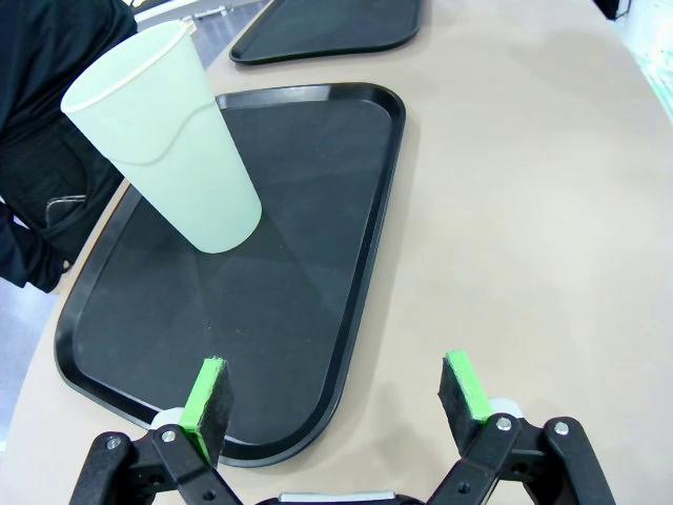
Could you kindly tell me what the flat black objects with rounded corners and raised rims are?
They are serving trays.
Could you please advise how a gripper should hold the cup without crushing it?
Gently, around its sides
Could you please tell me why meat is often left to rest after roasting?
Resting helps the meat keep more of its juices when it is sliced.
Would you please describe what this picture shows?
A gripper with green-edged fingers is over a beige table holding black trays and a pale green cup, with a person in dark clothes standing beside it.
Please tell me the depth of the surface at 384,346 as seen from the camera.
21.9 centimeters
